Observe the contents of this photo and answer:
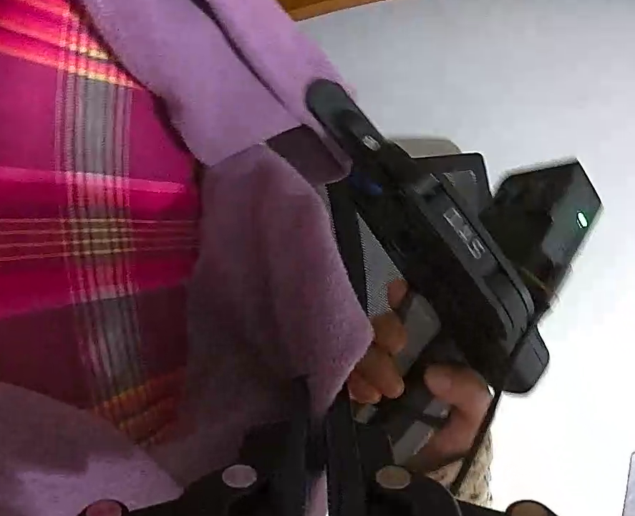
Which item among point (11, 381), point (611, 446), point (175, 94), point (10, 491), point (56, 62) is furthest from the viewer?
point (611, 446)

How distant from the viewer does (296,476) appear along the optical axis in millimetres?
81

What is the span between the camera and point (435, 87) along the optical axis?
0.973 meters

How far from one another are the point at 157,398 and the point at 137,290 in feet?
0.146

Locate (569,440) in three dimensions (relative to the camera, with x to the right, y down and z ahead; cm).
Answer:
(63.0, 44.9, 89.3)

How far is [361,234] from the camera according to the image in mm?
972

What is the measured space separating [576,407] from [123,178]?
3.572 feet

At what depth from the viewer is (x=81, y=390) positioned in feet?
0.422

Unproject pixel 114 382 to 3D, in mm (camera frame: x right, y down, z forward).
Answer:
(-75, 45, 144)

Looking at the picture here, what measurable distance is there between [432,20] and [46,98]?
1055mm

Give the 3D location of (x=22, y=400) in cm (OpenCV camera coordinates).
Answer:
(-8.0, 3.7, 9.4)

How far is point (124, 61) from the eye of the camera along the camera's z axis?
0.530 feet

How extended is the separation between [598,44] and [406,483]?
117.4 cm

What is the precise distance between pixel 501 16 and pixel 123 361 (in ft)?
3.661

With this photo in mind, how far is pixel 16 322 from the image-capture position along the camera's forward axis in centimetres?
10.9

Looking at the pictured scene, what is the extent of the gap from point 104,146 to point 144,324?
7.3 centimetres

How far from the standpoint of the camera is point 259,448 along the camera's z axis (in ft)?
0.296

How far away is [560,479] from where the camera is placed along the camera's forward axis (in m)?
0.900

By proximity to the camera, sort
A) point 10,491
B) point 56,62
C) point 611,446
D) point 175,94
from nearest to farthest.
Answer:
point 10,491 → point 56,62 → point 175,94 → point 611,446

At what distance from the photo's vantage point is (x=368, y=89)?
40.51 inches

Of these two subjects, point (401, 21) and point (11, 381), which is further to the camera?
point (401, 21)

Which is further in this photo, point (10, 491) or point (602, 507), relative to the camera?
point (602, 507)

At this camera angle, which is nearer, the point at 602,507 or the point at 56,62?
the point at 56,62
